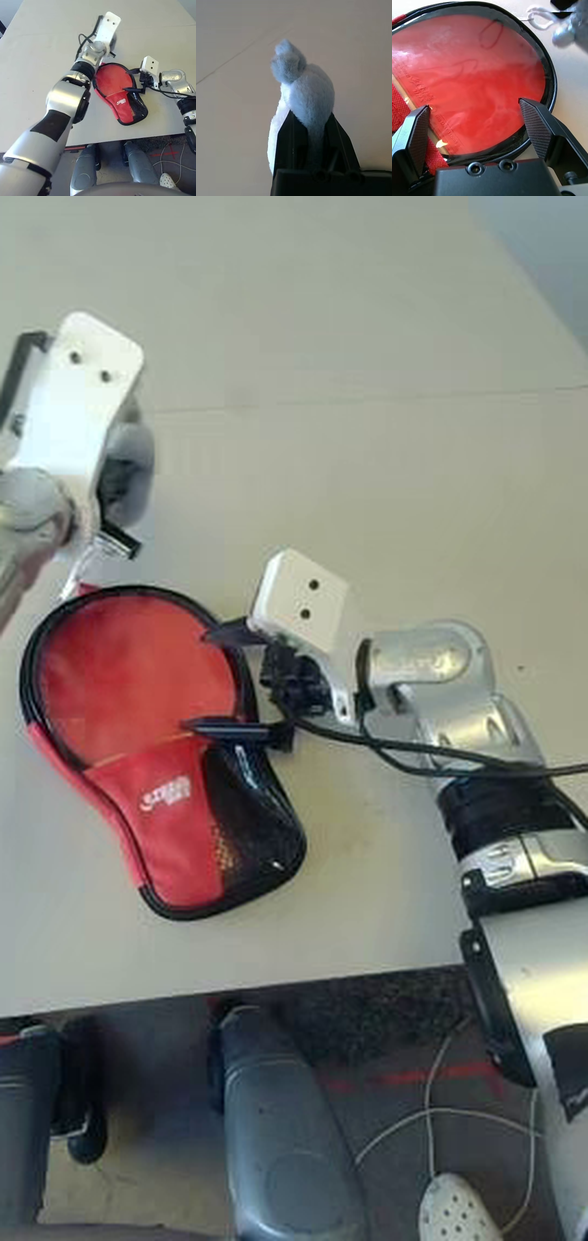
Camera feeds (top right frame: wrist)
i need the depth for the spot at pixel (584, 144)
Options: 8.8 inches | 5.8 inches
5.8 inches
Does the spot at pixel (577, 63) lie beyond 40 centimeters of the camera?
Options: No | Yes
No
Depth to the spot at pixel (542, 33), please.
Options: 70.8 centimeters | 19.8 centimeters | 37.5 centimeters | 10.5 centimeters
19.8 centimeters
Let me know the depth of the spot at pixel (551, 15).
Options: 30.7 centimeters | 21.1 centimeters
21.1 centimeters
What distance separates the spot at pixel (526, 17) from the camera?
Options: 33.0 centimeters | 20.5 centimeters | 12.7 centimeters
20.5 centimeters
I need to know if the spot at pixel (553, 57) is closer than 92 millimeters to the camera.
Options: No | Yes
No
